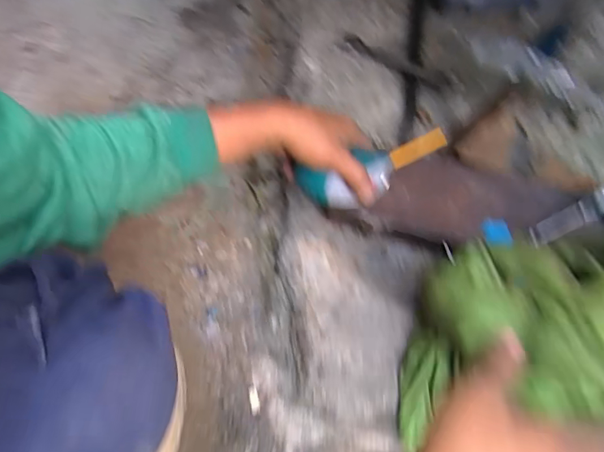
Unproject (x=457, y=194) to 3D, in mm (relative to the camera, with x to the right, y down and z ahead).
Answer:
(189, -38, 546)

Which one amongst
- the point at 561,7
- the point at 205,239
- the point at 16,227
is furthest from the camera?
the point at 561,7

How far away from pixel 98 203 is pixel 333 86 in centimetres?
42.2

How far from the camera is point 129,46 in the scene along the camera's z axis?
0.771m

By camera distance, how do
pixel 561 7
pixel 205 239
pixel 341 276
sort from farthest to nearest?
pixel 561 7 → pixel 205 239 → pixel 341 276

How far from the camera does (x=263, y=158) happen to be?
26.28 inches

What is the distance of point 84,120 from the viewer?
0.375 metres

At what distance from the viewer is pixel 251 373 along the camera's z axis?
1.782ft

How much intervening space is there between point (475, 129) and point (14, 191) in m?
0.481

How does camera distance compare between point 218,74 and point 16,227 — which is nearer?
point 16,227

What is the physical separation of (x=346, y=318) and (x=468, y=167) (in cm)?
24.1

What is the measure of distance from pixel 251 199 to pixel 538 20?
0.557 metres

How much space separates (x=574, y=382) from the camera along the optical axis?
0.369 meters

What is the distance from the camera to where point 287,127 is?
1.411 feet

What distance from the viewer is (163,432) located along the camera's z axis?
0.219 m

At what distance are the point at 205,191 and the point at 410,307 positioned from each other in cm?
32.2

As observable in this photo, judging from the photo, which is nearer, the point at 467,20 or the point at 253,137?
the point at 253,137

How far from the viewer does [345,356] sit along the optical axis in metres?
0.514

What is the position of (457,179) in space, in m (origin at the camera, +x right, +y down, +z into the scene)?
(0.192, -0.057, 0.555)

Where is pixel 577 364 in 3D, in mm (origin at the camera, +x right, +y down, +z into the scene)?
(222, 111, 362)

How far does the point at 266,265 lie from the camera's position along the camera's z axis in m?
0.601

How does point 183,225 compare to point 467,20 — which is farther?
point 467,20

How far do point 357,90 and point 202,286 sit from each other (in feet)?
1.194
